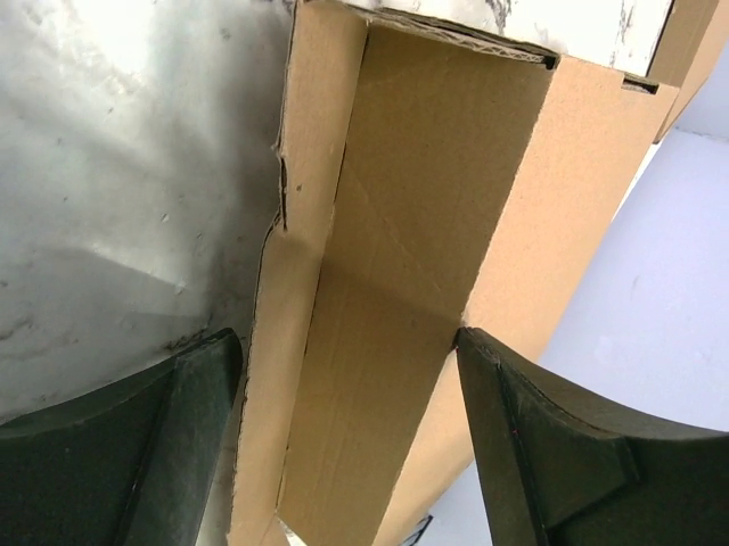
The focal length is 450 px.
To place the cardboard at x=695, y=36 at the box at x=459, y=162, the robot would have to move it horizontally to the left in the image.
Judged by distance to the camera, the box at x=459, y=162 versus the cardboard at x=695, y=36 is closer.
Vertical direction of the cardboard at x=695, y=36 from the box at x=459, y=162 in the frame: up
